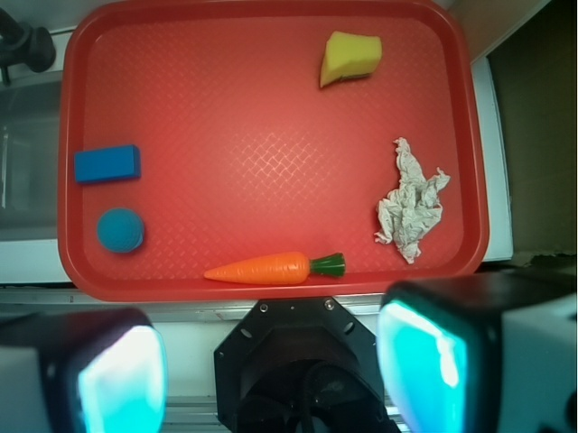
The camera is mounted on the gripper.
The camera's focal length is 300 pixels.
Checking: how far is the blue ball @ x=121, y=229 from the surface at x=263, y=182 (metres)? approx. 0.138 m
Checking: how far is the surface at x=181, y=373 from the surface at x=540, y=51 (metres)? approx. 0.455 m
Checking: how far is the surface at x=34, y=23 from the surface at x=567, y=83 (metres)? approx. 0.536 m
Checking: how far is the surface at x=231, y=107 from the surface at x=572, y=133 (metres)? approx. 0.311 m
In this picture, how far from the camera is the blue ball @ x=121, y=229 (metres)? approx. 0.263 m
Does the camera see the surface at x=540, y=51 from a shorter distance than the surface at x=34, y=23? True or false? true
